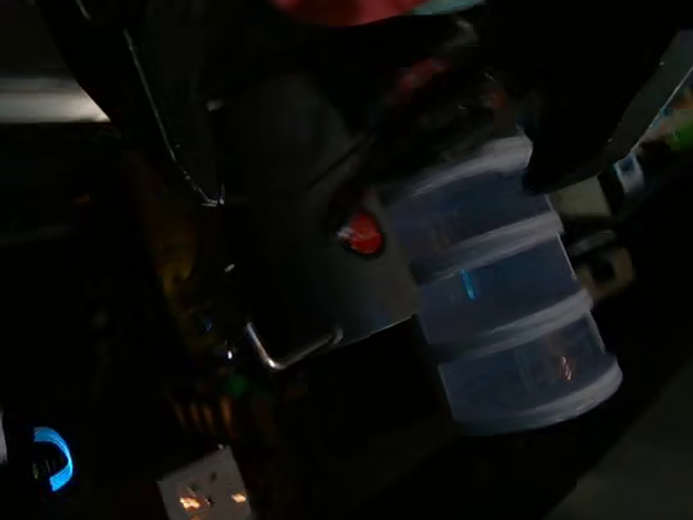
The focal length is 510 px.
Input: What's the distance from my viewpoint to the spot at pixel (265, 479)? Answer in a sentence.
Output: The depth is 582 mm.
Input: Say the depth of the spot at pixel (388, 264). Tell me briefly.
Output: 479 mm, roughly.
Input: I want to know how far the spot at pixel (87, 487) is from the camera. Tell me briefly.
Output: 473 mm from the camera.
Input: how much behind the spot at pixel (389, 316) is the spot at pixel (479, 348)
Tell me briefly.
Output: About 166 mm.
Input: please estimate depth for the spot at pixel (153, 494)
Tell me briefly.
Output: About 506 mm from the camera.
